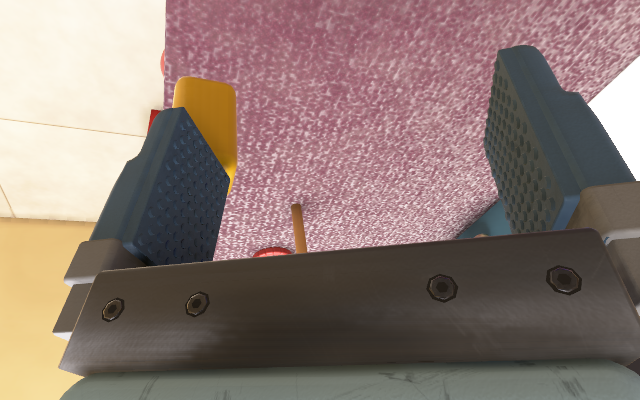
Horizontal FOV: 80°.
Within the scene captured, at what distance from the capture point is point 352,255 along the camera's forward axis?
0.225ft

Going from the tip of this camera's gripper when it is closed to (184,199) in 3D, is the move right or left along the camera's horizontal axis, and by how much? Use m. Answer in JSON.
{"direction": "left", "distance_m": 0.048}

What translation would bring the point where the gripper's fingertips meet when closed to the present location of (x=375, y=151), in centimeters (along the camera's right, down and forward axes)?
(5.9, -3.2, 32.3)

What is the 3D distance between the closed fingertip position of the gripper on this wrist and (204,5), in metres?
0.224

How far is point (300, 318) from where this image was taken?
6.4 cm

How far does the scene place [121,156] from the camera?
53.68 inches

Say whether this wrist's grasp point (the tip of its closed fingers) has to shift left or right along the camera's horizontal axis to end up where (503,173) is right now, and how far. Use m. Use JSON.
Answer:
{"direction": "right", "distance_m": 0.047}

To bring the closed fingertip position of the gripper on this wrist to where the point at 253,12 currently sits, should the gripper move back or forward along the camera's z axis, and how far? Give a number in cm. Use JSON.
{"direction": "forward", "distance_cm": 17.1}

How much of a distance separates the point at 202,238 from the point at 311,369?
0.076 meters

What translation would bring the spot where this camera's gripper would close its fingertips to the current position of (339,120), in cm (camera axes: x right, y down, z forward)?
(1.4, -5.9, 27.5)

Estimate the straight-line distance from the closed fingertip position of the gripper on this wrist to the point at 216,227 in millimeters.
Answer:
56

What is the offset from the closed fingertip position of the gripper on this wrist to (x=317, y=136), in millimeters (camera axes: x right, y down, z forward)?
(-9, -45, 290)

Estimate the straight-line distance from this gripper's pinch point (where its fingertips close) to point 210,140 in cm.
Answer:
5.8

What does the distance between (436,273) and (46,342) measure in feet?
5.465

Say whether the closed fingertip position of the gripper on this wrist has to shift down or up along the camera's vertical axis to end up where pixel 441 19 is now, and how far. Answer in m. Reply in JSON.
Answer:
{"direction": "up", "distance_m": 0.130}

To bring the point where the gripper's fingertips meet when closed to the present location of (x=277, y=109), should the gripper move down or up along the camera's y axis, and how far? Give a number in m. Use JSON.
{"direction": "up", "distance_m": 0.065}

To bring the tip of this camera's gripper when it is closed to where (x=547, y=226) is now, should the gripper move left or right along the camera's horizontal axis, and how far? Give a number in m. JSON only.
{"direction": "right", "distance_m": 0.043}

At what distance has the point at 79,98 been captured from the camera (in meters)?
1.152

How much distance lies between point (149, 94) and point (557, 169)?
127.9 centimetres

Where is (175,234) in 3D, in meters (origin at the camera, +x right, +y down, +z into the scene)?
(-0.042, 0.010, 0.110)
